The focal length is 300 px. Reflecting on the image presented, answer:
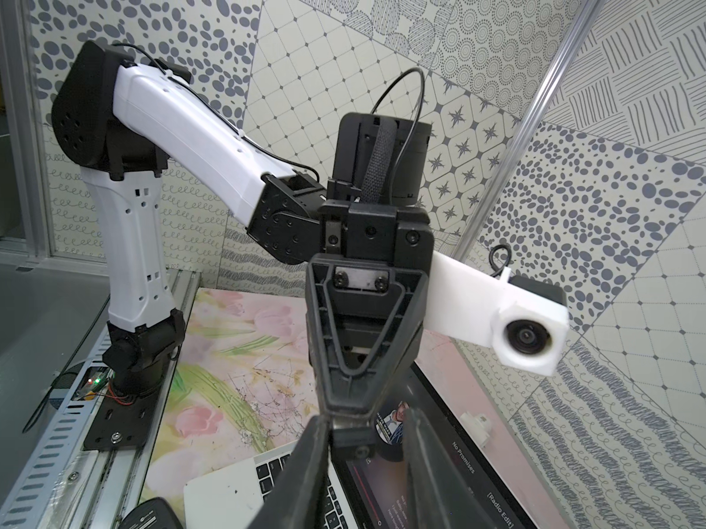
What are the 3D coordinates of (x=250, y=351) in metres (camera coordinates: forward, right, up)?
(0.630, -0.212, -0.168)

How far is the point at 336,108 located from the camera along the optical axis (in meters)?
0.63

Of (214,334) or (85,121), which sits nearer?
(85,121)

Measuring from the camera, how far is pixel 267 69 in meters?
0.57

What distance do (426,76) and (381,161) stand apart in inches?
21.61

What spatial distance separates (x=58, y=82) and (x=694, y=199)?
1.08 meters

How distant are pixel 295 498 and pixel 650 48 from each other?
2.836 feet

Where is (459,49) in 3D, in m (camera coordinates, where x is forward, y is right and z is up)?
(0.630, 0.232, 0.439)

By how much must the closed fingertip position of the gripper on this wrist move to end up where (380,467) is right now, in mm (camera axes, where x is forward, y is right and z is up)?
(363, 39, -242)

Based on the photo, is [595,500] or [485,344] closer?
[485,344]

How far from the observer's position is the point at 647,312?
0.51 meters

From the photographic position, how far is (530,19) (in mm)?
632

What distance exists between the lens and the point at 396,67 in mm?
618

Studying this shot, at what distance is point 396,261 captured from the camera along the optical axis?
161mm

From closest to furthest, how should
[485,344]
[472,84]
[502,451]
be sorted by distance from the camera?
[485,344], [502,451], [472,84]

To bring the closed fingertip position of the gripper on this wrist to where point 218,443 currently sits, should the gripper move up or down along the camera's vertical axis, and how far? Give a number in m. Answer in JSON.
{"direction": "down", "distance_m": 0.211}

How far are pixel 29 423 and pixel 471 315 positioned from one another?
1.915 ft

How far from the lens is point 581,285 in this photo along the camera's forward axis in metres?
0.61

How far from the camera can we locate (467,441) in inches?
15.77

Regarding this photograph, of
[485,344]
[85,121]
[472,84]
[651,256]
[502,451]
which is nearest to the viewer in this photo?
[485,344]

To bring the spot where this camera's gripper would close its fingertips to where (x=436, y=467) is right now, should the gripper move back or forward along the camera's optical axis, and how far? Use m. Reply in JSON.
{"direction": "back", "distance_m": 0.024}

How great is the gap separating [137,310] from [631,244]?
0.83 metres

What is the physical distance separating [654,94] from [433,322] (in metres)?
0.70

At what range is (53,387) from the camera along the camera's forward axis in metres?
0.46

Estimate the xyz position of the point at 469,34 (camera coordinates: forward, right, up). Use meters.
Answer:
(0.619, 0.252, 0.462)

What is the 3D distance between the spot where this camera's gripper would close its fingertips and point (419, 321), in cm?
6.4

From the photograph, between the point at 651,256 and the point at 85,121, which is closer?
the point at 85,121
